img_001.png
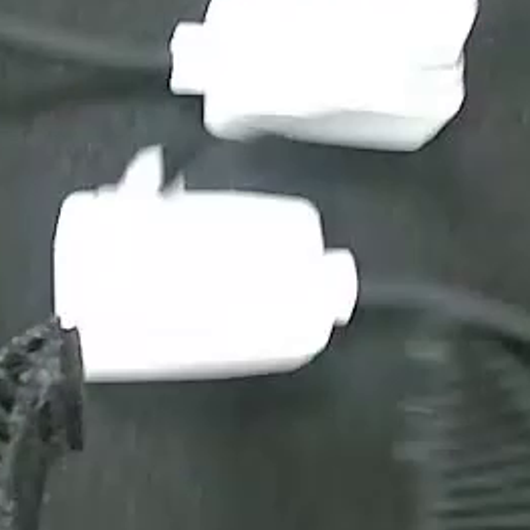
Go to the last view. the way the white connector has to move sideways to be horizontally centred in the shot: right.
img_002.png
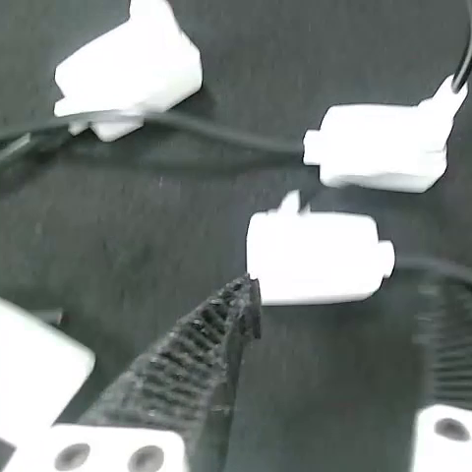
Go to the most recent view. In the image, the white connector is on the right.
